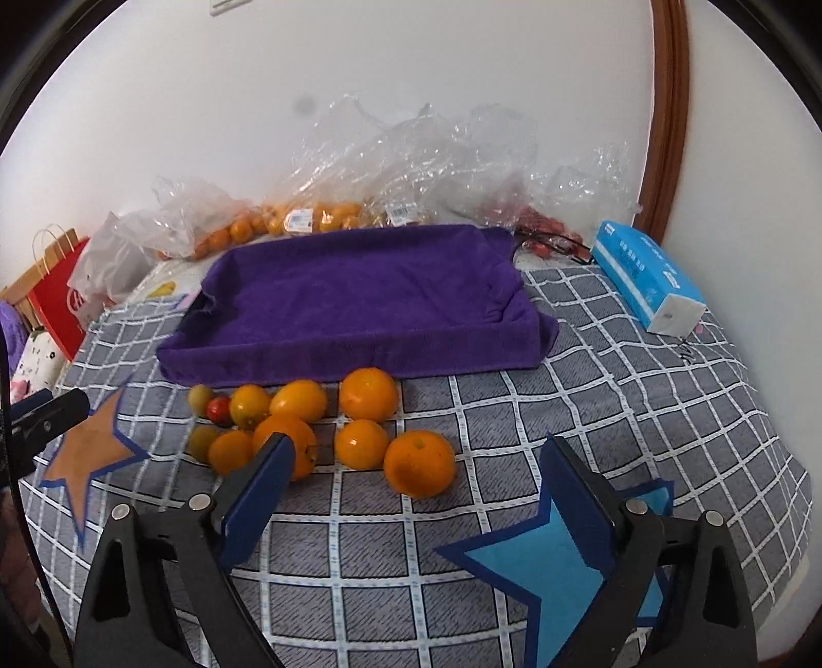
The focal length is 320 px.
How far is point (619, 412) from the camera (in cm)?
19.8
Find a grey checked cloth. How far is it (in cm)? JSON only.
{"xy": [343, 583], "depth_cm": 13.2}
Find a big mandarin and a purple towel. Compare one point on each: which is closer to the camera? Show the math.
Big mandarin: at (417, 465), depth ≈ 16.4 cm
Purple towel: at (412, 302), depth ≈ 30.6 cm
Comparison: 16.4 < 30.6
Answer: big mandarin
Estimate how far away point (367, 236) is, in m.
0.374
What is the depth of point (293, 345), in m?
0.220
